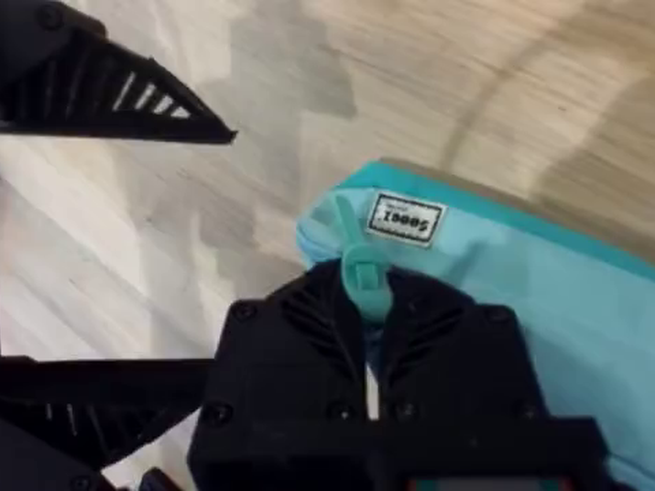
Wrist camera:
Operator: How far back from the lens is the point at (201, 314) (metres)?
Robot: 0.376 metres
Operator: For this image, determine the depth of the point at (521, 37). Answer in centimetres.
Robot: 21.6 centimetres
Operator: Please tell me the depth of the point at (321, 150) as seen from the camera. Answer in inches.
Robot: 11.3 inches
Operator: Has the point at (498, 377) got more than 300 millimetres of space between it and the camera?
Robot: no
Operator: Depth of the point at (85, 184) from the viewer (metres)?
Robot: 0.408 metres
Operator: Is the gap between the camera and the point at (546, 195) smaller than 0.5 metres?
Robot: yes
